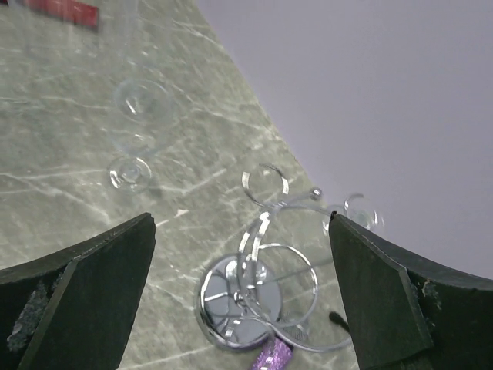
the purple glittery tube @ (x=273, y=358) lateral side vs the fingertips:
right
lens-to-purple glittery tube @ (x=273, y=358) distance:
0.438 metres
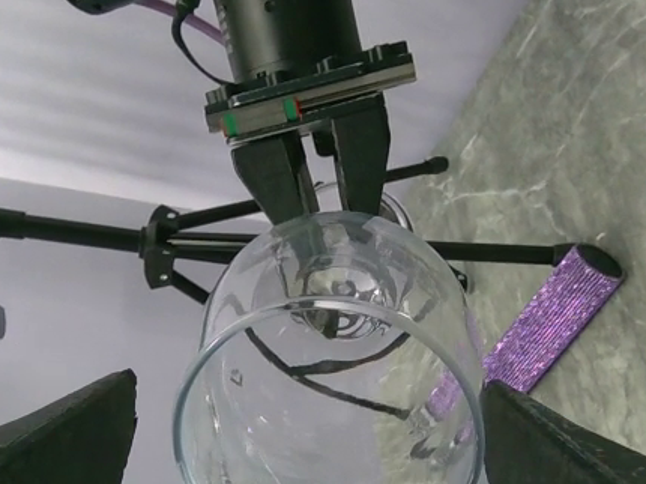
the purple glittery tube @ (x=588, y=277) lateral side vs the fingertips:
right
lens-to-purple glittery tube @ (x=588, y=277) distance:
0.360 metres
